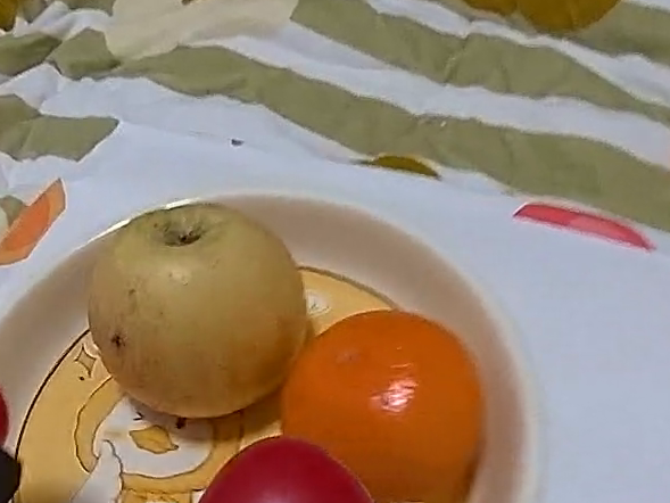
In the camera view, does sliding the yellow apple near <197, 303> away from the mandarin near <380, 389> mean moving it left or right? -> left
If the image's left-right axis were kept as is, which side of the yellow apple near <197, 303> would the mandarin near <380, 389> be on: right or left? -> right
